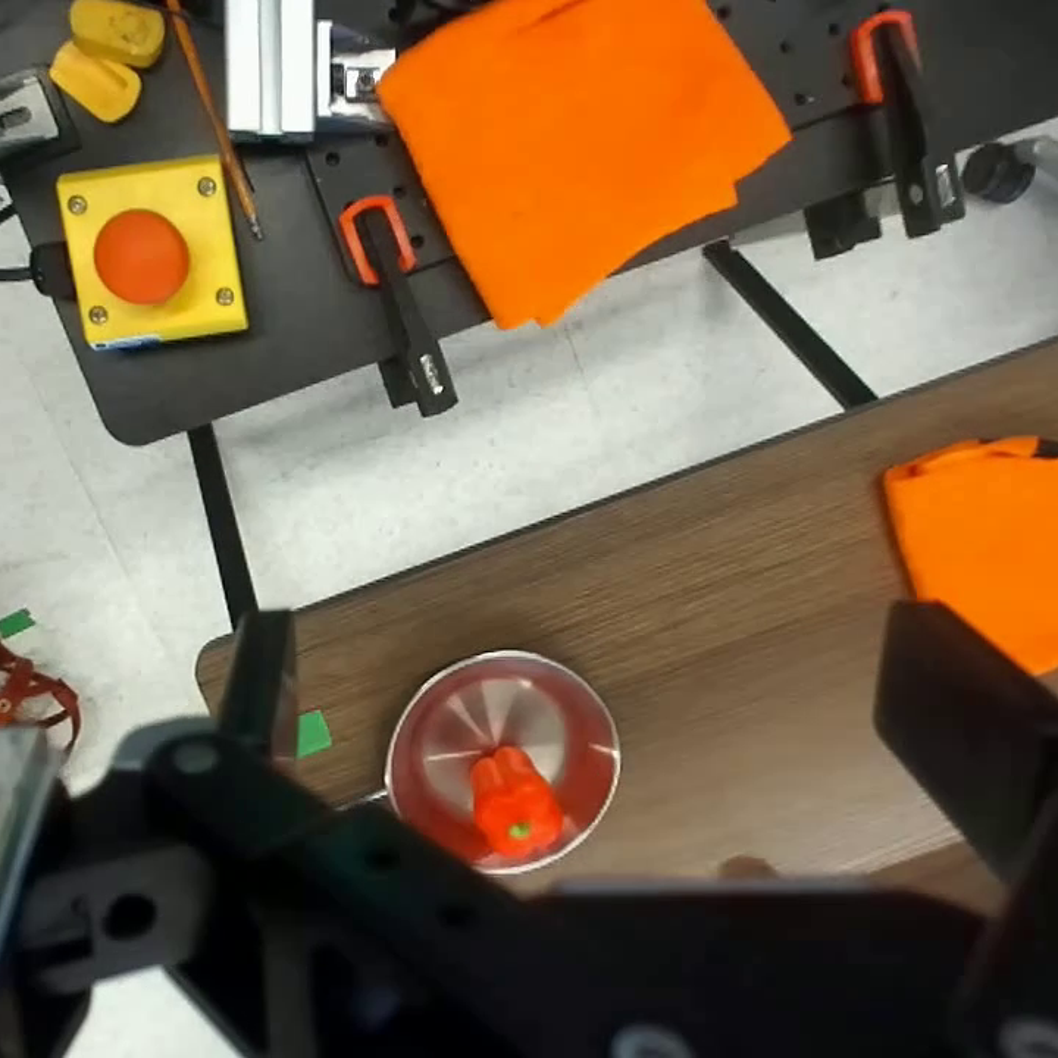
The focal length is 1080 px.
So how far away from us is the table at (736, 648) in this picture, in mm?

About 670 mm.

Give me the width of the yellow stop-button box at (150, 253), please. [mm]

About 75 mm.

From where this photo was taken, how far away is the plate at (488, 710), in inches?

About 25.6 in.

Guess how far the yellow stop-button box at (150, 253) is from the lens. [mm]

About 458 mm.

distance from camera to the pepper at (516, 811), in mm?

About 618 mm.

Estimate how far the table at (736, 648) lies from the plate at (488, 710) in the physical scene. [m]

About 0.161 m.

